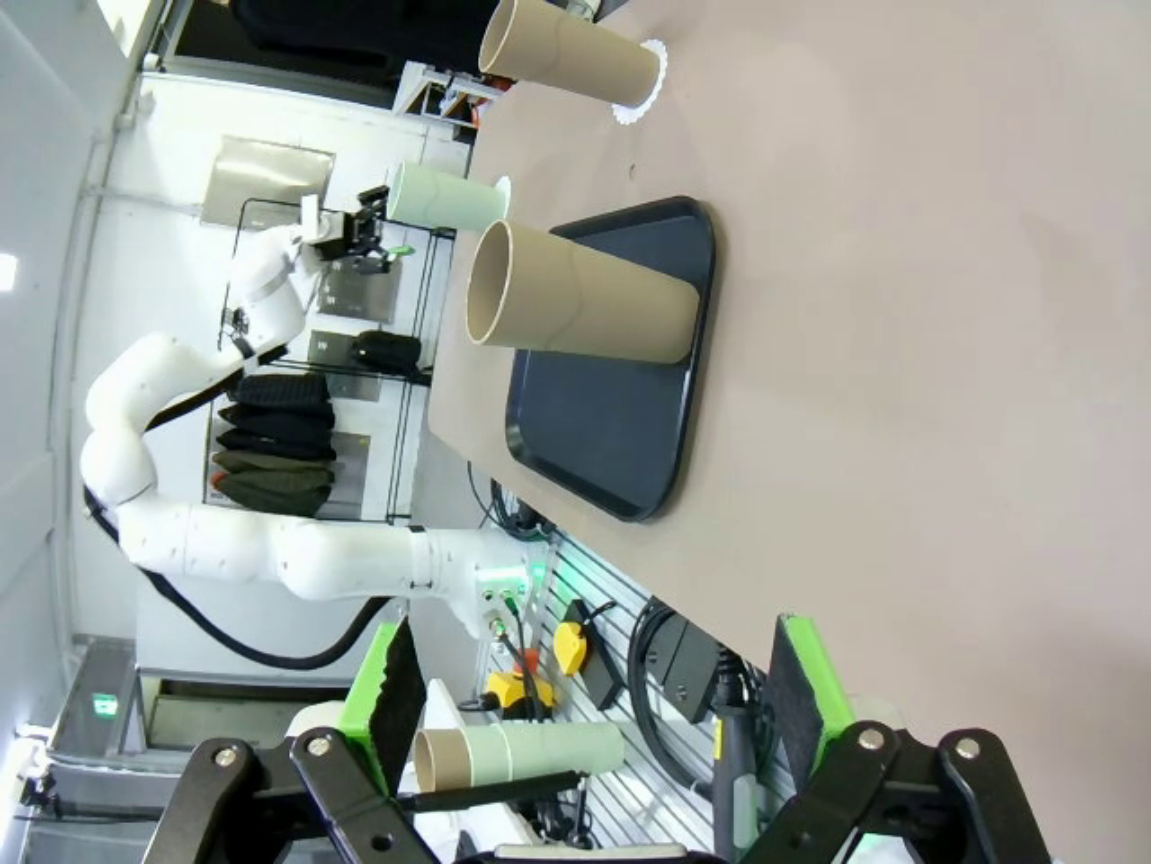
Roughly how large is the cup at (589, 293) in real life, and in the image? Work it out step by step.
True size ~ 16.5 cm
Edges: (470, 280), (696, 305)
Size in pixels = sqrt((696 - 470)**2 + (305 - 280)**2) = 227 px
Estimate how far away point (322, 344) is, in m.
3.945
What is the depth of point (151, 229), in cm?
332.7
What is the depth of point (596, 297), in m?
0.424
